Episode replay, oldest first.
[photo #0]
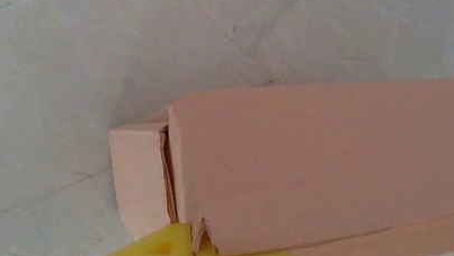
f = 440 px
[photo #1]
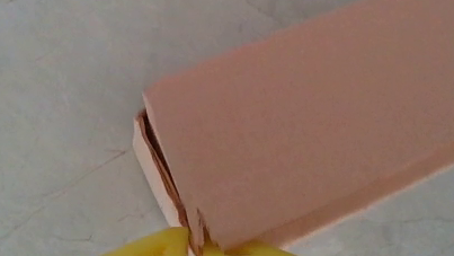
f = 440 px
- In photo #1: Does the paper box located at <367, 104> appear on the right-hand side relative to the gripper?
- Yep.
